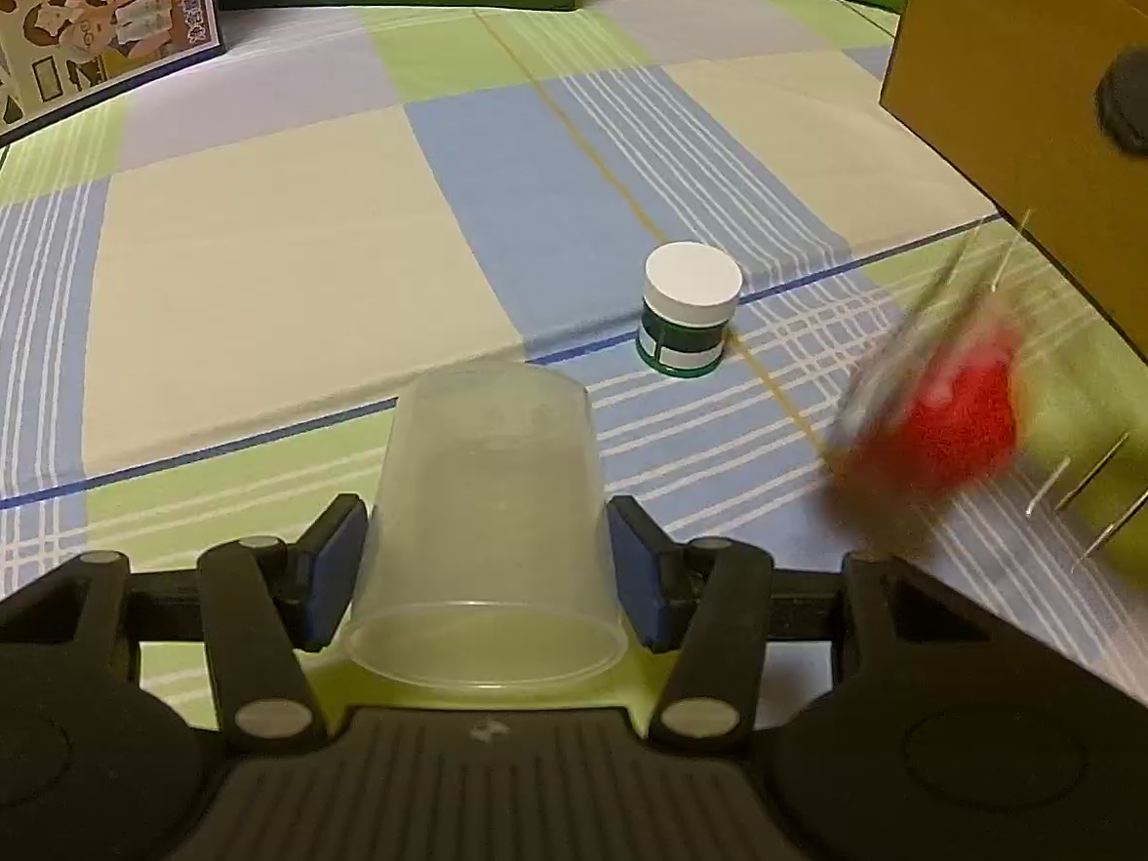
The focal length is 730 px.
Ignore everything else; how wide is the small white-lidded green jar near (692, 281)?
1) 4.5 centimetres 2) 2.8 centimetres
2
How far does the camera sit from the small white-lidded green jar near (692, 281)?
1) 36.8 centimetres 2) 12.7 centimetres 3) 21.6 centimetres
3
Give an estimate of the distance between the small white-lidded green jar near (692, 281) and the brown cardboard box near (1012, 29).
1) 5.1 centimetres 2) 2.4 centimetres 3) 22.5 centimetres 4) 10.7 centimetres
3
